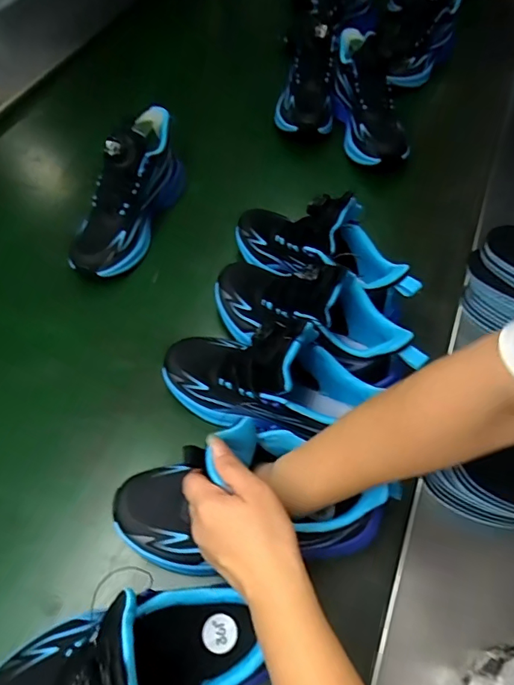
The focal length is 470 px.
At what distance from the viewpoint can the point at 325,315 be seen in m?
0.45

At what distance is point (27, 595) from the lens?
1.382 ft

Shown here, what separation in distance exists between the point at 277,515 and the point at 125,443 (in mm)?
240

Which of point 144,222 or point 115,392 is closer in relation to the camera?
point 115,392

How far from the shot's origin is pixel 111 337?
58.5 cm

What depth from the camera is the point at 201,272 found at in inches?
24.91

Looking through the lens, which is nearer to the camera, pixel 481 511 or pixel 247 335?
pixel 481 511

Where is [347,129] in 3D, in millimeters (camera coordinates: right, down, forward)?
(149, -352, 770)

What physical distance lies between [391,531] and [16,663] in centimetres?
32.2

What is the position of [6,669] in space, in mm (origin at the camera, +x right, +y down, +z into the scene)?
(-188, 245, 350)

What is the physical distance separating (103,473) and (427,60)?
0.94 meters

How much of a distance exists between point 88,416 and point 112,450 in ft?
0.17

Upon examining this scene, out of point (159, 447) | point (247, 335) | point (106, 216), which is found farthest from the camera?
point (106, 216)

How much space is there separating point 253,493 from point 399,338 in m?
0.22

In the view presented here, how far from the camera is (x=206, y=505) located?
0.32 m

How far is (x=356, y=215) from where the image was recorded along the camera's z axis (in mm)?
539

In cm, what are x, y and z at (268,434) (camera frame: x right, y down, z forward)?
(1.0, 7.9, 40.0)

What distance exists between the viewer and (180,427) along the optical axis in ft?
1.66

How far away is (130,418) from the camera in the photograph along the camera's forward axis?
51.5 centimetres

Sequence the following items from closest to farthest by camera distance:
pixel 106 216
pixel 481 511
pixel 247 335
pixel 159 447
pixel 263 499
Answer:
pixel 263 499 < pixel 481 511 < pixel 159 447 < pixel 247 335 < pixel 106 216

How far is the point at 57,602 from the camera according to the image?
0.42 m

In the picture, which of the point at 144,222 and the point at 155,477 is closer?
the point at 155,477

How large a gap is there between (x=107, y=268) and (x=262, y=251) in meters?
0.20
